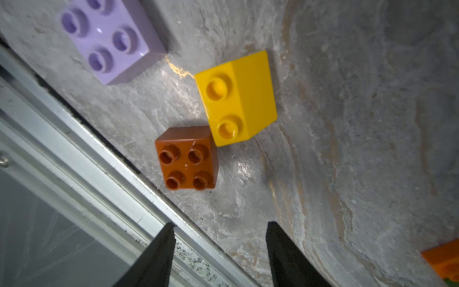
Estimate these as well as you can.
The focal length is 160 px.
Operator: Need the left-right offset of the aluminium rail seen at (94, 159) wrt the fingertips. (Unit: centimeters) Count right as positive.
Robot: -9.7
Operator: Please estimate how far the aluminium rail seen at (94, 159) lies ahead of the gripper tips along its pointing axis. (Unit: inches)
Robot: 1.5
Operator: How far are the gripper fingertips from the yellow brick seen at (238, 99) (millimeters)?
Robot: 73
